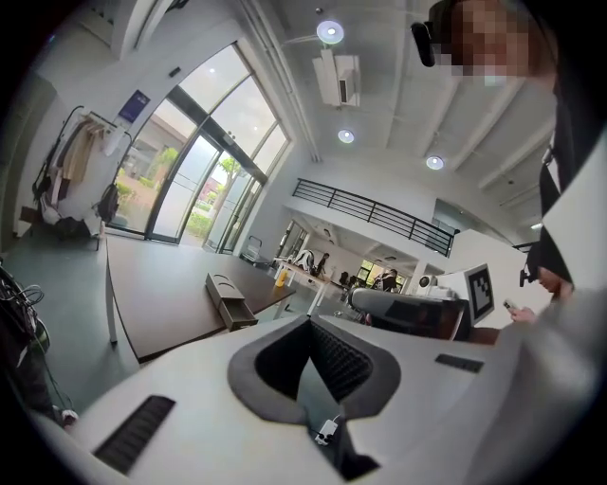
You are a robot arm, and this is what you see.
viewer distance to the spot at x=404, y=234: 428 centimetres
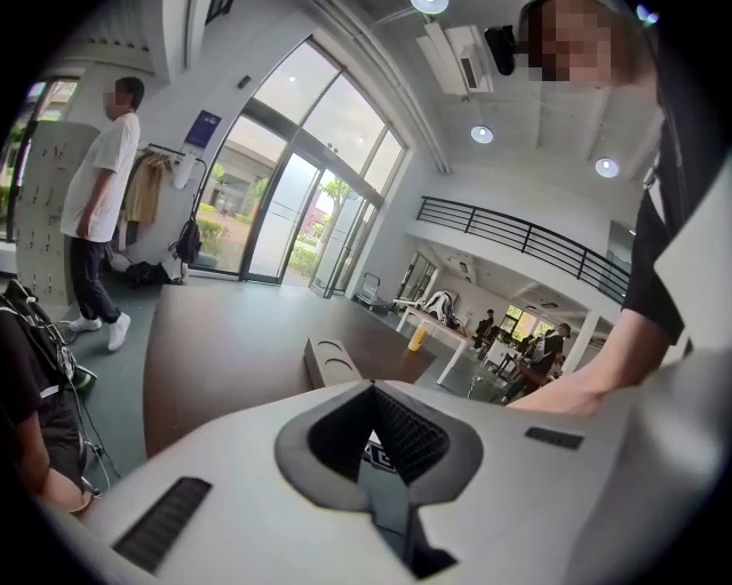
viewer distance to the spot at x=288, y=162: 233 centimetres
